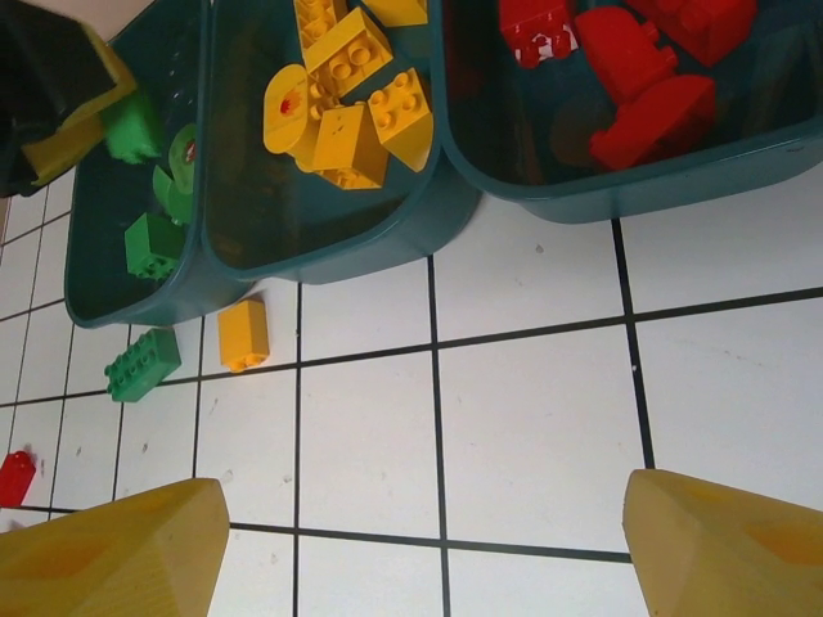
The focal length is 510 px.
If I pad the canvas so the green brick near (142, 364) ends up centred, which side needs the extra padding, left or right?
Answer: Left
Fill the blank with left or right so the sentence is incorrect for the camera view: 'The gripper is not to the ___ of the yellow-orange brick near (243, 334).'
Answer: Right
Should a rope on the green brick near (142, 364) be pulled leftwards to centre it in the frame?
Answer: No
